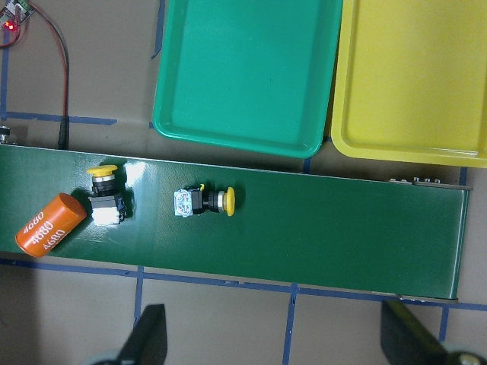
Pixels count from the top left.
Moving straight along its axis, the tool tip reaches the level of the orange cylinder after 0.303 m.
For alignment with the orange cylinder, the direction of travel is left.
